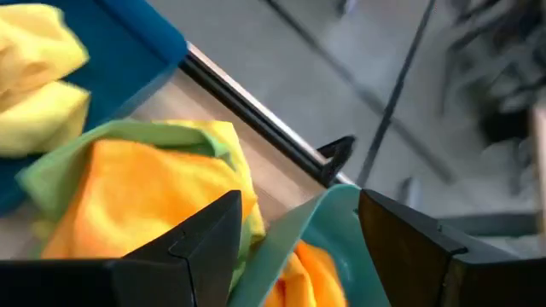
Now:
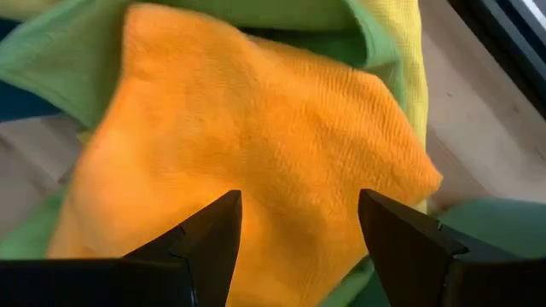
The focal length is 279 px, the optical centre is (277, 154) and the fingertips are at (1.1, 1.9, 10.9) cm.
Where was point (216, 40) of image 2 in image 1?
[143, 152]
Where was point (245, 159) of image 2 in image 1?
[167, 205]
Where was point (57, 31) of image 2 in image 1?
[54, 160]
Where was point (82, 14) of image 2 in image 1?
[73, 148]
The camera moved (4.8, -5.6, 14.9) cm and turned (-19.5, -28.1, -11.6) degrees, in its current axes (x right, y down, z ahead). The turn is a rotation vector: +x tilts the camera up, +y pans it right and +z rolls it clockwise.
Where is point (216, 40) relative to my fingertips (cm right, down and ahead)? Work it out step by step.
Same point in image 1: (143, 152)
Lens distortion: small
With the camera's turn undone = (143, 152) rotated by (19.5, 28.1, 11.6) degrees = (298, 44)
Shift in x = 298 - 216 = 82 px
Pixels from centre = 298 - 277 = 21 px
Depth = (focal length × move right - pixels from centre × move ahead) / shift = (279 × 4.8 - 21 × 14.9) / 82 = (1339.2 - 312.9) / 82 = 1026.3 / 82 = 12.5 cm
Right of the camera = (x - centre x) × depth / focal length = (216 - 277) × 12.5 / 279 = -2.7 cm
Down from the camera = (y - centre y) × depth / focal length = (40 - 154) × 12.5 / 279 = -5.1 cm
Offset = (right, down, depth) - fingertips = (-2.7, -5.1, 12.5) - (1.1, 1.9, 10.9) = (-3.8, -7.0, 1.6) cm
Is that point where the fingertips would close? no
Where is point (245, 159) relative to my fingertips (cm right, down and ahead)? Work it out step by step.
Same point in image 1: (167, 205)
Lens distortion: small
With the camera's turn undone = (167, 205) rotated by (19.5, 28.1, 11.6) degrees = (312, 99)
Shift in x = 312 - 245 = 67 px
Pixels from centre = 312 - 277 = 35 px
Depth = (focal length × move right - pixels from centre × move ahead) / shift = (279 × 4.8 - 35 × 14.9) / 67 = (1339.2 - 521.5) / 67 = 817.7 / 67 = 12.2 cm
Right of the camera = (x - centre x) × depth / focal length = (245 - 277) × 12.2 / 279 = -1.4 cm
Down from the camera = (y - centre y) × depth / focal length = (159 - 154) × 12.2 / 279 = 0.2 cm
Offset = (right, down, depth) - fingertips = (-1.4, 0.2, 12.2) - (1.1, 1.9, 10.9) = (-2.5, -1.7, 1.3) cm
Is that point where the fingertips would close? no
